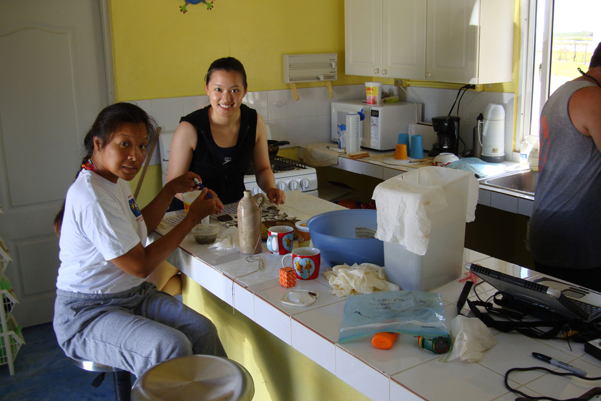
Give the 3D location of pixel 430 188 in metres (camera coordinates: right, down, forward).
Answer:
(0.37, -0.03, 1.59)

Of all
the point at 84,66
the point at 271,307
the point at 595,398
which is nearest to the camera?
the point at 595,398

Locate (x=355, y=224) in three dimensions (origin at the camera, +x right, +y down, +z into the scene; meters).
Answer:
(0.21, 0.09, 2.15)

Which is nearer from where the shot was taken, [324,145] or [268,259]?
[268,259]

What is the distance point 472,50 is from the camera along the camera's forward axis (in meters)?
3.43

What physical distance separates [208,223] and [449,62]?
2070 mm

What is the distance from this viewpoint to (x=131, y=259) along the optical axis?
184cm

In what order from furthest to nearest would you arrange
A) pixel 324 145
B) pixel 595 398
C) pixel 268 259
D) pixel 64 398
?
pixel 324 145 → pixel 64 398 → pixel 268 259 → pixel 595 398

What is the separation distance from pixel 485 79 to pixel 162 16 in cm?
213

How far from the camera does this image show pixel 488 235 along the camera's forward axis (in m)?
3.69

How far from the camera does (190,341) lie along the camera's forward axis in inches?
72.3

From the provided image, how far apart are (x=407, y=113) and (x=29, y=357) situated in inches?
120

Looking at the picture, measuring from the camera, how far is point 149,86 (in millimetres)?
3776

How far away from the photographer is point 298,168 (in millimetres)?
3912

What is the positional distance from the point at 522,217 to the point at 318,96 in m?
1.87

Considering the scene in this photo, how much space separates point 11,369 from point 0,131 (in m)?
1.40

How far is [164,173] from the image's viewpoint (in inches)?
150

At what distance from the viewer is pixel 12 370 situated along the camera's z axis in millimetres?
3109

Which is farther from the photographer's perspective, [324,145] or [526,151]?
[324,145]

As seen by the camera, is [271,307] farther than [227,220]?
No

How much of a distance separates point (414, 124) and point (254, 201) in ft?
8.09

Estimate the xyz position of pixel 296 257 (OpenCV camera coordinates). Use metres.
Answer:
(-0.01, 0.18, 1.80)

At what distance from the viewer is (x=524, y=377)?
1247 mm
